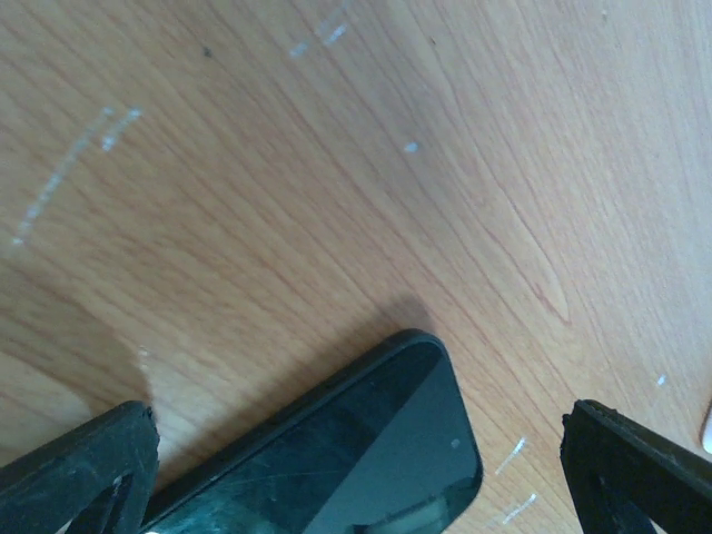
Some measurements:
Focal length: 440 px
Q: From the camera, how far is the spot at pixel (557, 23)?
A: 14.6 centimetres
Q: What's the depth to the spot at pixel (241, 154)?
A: 9.9 centimetres
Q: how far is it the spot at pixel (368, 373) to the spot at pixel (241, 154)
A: 6.7 centimetres
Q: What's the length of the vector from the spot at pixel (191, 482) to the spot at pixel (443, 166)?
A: 10.8 centimetres
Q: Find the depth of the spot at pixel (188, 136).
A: 9.2 centimetres
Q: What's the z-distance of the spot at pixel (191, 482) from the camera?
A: 10.3 centimetres
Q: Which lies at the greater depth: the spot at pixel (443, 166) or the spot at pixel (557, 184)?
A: the spot at pixel (557, 184)
